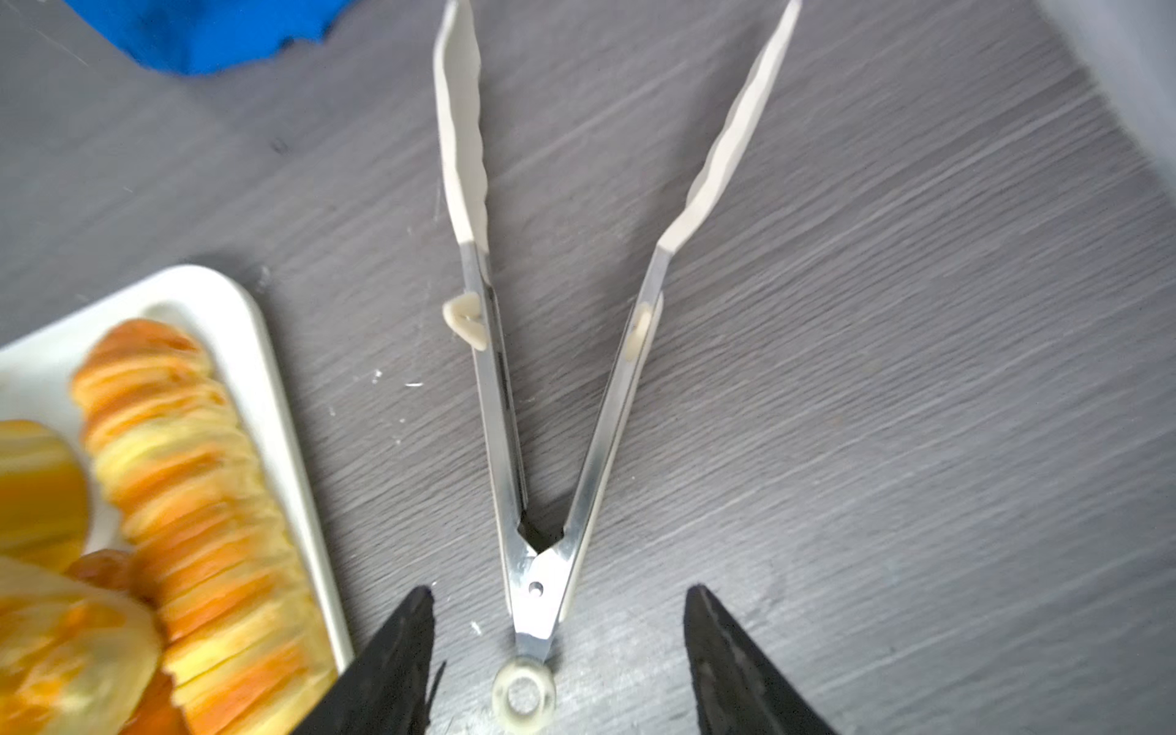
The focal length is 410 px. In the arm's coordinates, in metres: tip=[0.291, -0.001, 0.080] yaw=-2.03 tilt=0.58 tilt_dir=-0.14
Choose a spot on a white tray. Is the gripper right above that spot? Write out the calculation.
White tray: pixel (190, 297)
Where the gripper would land: (587, 535)
Offset right in the image ≈ -0.183 m
Offset up in the image ≈ 0.091 m
Image right, in the arm's axes = (cos(yaw), sin(yaw)) = (cos(-2.03), sin(-2.03)) = (-0.443, -0.896)
Image up, in the arm's axes = (-sin(yaw), cos(yaw)) = (0.896, -0.443)
Move = offset right × image right + offset up × image up = -0.183 × (-0.443, -0.896) + 0.091 × (0.896, -0.443) = (0.163, 0.124) m
New position = tip + move = (0.291, -0.001) + (0.163, 0.124) = (0.454, 0.123) m
Length of the move = √(0.163² + 0.124²) = 0.205 m
Lined up (within 0.02 m)? 0.205 ≥ 0.02, so no
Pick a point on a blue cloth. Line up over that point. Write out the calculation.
Blue cloth: pixel (181, 37)
Where the gripper would land: (587, 535)
Offset right in the image ≈ -0.176 m
Offset up in the image ≈ 0.196 m
Image right, in the arm's axes = (cos(yaw), sin(yaw)) = (cos(-2.03), sin(-2.03)) = (-0.443, -0.896)
Image up, in the arm's axes = (-sin(yaw), cos(yaw)) = (0.896, -0.443)
Move = offset right × image right + offset up × image up = -0.176 × (-0.443, -0.896) + 0.196 × (0.896, -0.443) = (0.254, 0.071) m
New position = tip + move = (0.291, -0.001) + (0.254, 0.071) = (0.545, 0.070) m
Length of the move = √(0.254² + 0.071²) = 0.264 m
Lined up before moving (within 0.02 m)? 0.264 ≥ 0.02, so no
